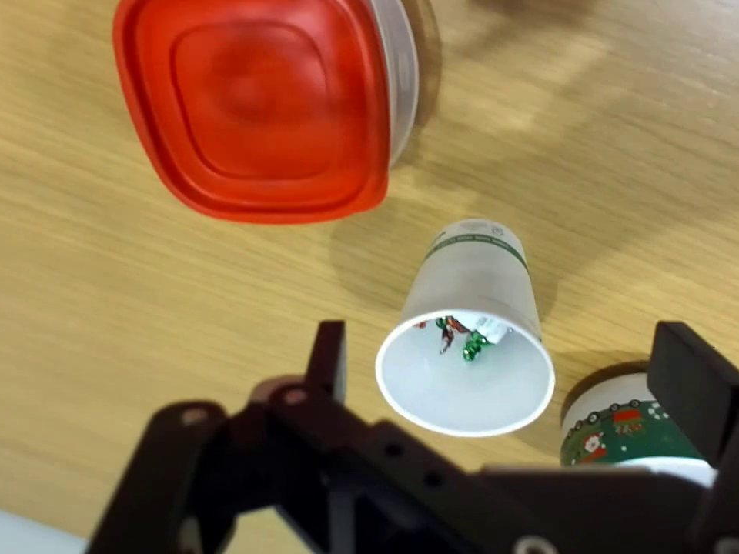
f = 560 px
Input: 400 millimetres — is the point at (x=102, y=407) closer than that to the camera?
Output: no
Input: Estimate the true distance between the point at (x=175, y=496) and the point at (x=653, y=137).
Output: ~296 millimetres
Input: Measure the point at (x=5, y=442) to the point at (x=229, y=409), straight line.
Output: ~305 millimetres
